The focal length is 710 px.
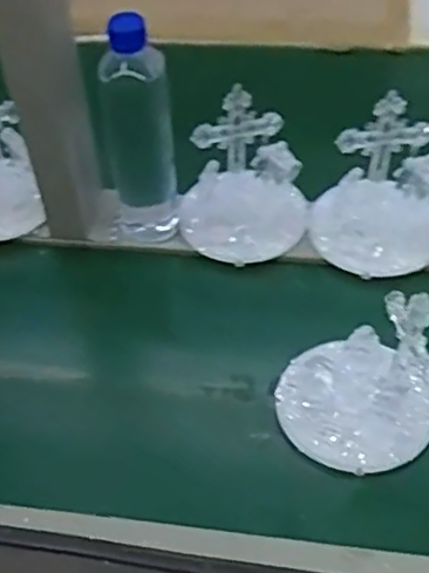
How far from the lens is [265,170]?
0.759m

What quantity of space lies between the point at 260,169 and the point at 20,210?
25.6 centimetres

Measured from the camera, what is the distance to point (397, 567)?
514 millimetres

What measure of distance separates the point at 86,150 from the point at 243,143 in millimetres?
155

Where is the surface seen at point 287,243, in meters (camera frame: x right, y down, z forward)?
(0.073, -0.041, 0.746)

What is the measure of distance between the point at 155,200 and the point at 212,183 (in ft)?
0.199

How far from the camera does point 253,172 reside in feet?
2.511

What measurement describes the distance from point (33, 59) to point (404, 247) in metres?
0.379

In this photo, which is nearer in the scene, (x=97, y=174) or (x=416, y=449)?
(x=416, y=449)

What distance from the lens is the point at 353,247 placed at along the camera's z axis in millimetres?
730

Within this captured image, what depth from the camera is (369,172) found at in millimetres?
741

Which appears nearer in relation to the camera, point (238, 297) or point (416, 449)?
point (416, 449)

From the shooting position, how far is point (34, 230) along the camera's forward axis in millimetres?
764

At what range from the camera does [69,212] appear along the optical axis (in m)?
0.764

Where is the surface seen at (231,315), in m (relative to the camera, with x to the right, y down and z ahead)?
(0.019, 0.034, 0.810)

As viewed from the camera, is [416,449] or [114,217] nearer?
[416,449]

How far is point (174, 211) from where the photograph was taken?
748 millimetres

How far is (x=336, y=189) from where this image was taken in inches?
30.20

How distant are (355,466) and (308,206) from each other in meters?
0.296

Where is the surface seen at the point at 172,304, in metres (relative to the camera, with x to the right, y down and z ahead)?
(-0.048, 0.021, 0.826)

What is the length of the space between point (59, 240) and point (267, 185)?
0.741ft
